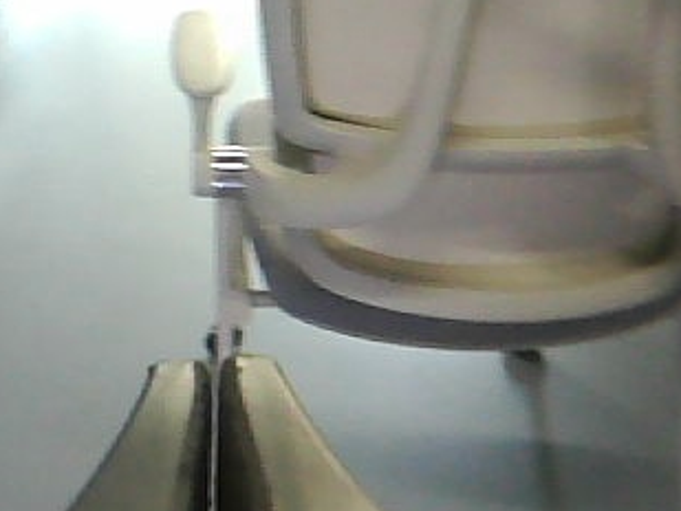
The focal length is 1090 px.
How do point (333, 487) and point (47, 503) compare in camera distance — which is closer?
point (333, 487)

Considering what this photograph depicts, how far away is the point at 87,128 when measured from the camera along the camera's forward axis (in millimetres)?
2279

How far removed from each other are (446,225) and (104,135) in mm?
1416

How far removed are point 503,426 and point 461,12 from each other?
85.6 cm

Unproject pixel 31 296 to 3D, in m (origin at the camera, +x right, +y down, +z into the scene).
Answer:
(-0.506, 0.070, 1.764)

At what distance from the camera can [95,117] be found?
2.320m

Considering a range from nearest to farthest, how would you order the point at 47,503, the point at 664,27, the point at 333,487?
the point at 333,487 → the point at 664,27 → the point at 47,503

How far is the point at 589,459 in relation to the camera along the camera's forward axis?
149.4 cm

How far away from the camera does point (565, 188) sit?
0.957m

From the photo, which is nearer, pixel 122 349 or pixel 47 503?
pixel 47 503

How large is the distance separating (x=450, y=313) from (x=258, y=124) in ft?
0.831

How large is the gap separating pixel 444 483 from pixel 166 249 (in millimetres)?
686

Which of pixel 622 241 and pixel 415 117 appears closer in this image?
pixel 415 117

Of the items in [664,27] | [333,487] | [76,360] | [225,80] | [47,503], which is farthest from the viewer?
[76,360]

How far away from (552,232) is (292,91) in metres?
0.274

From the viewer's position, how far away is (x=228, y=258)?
1.141 meters

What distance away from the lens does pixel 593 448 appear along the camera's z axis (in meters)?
1.514

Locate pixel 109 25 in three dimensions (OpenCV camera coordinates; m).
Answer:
(-0.604, -0.604, 2.791)

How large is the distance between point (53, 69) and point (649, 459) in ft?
5.424

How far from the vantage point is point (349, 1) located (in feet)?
2.690

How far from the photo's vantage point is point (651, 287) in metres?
1.030

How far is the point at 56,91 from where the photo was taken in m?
2.435

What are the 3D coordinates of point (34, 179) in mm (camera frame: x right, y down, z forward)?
(-600, -147, 2093)
